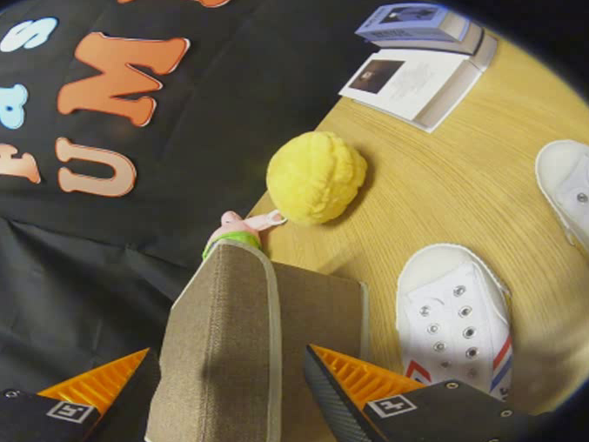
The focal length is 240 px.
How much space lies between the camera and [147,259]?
70.5 cm

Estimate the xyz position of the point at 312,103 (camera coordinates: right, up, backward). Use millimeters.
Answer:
(54, 260, -496)

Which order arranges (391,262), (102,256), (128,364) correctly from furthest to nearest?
(102,256)
(391,262)
(128,364)

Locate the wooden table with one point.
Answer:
(448, 182)

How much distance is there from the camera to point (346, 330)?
0.185 m

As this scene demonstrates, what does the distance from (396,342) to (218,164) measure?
0.546 meters

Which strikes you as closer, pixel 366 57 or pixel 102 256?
pixel 366 57

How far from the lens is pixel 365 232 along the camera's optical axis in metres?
0.261

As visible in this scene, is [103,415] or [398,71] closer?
[103,415]

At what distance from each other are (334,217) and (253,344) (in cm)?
20.4

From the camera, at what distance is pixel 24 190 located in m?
0.390

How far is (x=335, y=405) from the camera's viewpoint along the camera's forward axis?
8.5 cm

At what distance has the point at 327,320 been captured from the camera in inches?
7.04

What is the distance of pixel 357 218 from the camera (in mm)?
281

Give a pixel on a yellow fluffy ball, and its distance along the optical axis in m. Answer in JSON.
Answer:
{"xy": [316, 176], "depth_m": 0.266}

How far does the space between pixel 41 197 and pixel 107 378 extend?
807 millimetres

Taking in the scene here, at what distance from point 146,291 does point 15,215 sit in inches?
23.91

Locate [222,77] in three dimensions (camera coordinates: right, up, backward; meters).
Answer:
(-0.133, 0.309, -0.431)

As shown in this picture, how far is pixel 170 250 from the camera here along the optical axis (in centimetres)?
73.1

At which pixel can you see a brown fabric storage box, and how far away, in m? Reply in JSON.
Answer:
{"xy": [331, 312], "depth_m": 0.185}
